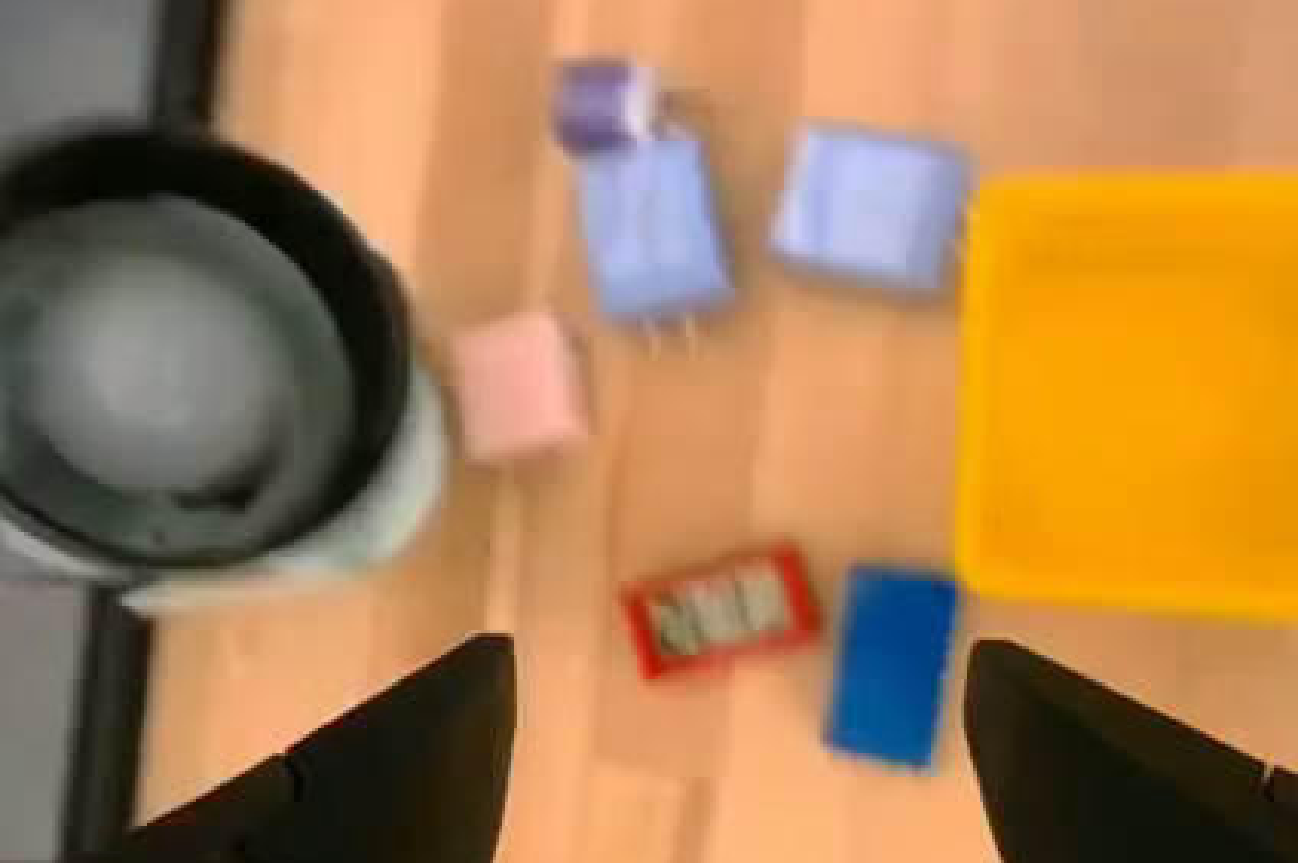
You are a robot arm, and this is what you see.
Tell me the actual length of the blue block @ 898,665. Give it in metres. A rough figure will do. 0.06m
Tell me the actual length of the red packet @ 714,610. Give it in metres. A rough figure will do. 0.06m
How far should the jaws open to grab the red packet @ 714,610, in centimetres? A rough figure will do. 3cm
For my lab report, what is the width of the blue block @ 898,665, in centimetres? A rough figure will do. 3cm
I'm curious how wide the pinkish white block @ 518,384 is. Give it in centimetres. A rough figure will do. 5cm
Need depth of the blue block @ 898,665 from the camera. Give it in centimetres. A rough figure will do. 31cm
